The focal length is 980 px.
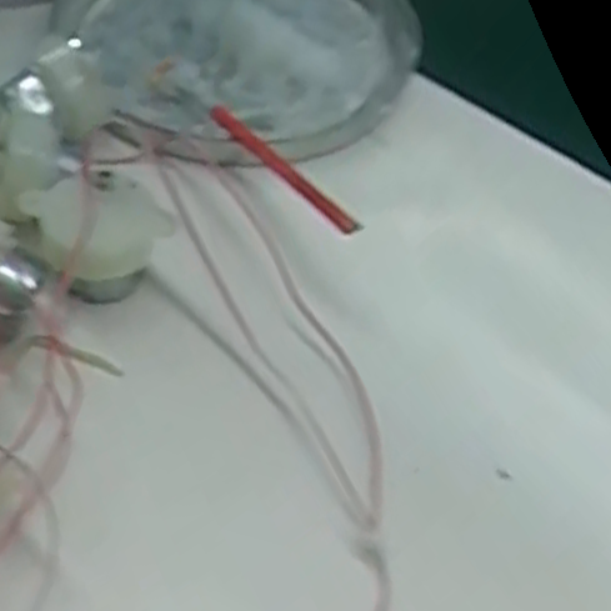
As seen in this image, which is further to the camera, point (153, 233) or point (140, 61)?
point (140, 61)

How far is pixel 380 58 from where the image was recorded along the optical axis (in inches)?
15.09

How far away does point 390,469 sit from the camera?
254 millimetres

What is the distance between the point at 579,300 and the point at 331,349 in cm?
8.1

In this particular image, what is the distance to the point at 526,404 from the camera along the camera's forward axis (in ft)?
0.922

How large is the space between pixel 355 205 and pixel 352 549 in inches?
5.01

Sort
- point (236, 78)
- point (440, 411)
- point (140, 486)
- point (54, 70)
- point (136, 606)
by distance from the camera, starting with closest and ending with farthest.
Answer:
point (136, 606) < point (140, 486) < point (440, 411) < point (54, 70) < point (236, 78)

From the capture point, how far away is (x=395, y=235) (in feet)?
1.039

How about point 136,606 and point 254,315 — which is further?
point 254,315

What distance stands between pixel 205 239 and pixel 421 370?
7.2cm

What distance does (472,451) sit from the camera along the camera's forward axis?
26.6 centimetres

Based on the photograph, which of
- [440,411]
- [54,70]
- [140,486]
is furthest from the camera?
[54,70]

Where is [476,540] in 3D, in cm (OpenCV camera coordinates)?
(4.3, 6.0, 24.8)

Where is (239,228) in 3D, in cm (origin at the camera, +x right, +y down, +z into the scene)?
(-2.0, -2.3, 29.9)

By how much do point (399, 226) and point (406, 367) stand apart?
58 mm

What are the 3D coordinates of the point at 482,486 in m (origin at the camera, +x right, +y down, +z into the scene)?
(0.047, 0.048, 0.260)

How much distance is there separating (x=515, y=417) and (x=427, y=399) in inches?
0.98

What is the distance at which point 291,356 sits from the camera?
0.916 ft

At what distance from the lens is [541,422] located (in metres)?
0.278

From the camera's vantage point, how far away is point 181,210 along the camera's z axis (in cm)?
28.1

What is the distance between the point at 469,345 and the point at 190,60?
15.4 cm

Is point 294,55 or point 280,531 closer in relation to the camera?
point 280,531

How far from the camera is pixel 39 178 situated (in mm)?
278
